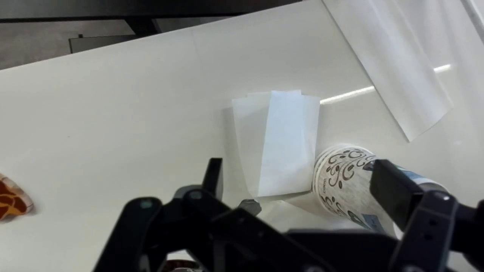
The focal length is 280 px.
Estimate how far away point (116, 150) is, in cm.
30.4
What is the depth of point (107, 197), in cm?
30.7
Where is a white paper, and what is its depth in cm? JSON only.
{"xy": [370, 19], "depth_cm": 34.0}
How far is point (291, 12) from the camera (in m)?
0.324
